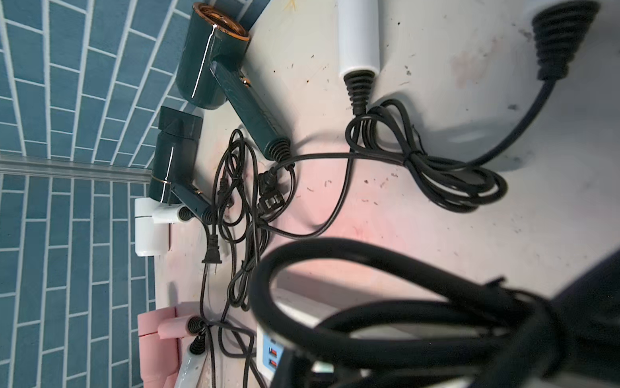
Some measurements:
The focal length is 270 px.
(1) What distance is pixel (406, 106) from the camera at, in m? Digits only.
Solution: 0.202
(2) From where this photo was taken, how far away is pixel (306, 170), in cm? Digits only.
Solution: 28.1
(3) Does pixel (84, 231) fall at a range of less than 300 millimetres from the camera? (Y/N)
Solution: N
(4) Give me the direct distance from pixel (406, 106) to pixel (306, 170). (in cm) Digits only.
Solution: 11.6
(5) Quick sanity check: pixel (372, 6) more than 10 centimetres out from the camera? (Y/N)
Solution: Y
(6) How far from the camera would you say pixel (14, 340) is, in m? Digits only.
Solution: 0.558
